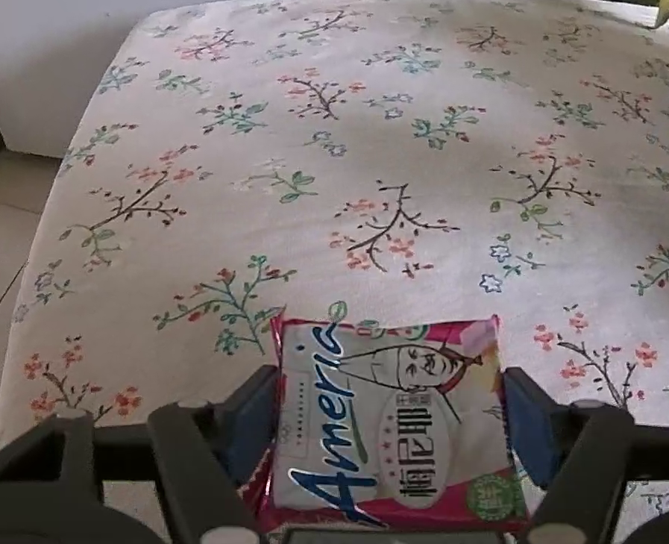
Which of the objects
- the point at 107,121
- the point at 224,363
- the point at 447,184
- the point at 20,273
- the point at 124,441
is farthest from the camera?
the point at 20,273

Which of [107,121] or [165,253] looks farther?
[107,121]

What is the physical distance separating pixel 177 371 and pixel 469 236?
13.3cm

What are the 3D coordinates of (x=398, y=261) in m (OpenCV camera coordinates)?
(0.026, -0.004, 0.227)

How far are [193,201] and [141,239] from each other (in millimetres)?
31

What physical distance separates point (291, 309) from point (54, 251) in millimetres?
117

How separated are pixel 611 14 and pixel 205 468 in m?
0.513

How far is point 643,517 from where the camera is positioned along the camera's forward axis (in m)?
0.157

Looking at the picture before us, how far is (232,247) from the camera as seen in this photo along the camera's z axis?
0.233 metres

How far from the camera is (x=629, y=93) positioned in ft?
1.071

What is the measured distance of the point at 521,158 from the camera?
271mm

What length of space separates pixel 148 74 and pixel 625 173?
297 mm

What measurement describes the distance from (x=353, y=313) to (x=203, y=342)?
0.190 ft

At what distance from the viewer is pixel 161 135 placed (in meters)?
0.286

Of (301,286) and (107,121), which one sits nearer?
(301,286)

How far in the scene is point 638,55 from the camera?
0.370 metres

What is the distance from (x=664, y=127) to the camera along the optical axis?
0.983 feet

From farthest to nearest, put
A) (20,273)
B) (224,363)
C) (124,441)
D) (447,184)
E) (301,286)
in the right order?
(20,273) → (447,184) → (301,286) → (224,363) → (124,441)

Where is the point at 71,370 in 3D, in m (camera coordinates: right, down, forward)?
(-0.102, 0.038, 0.195)

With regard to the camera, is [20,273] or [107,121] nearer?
[107,121]

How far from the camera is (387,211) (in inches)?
9.69

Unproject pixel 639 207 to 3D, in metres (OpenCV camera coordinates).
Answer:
(0.154, -0.032, 0.250)

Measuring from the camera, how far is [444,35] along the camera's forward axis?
1.219 feet
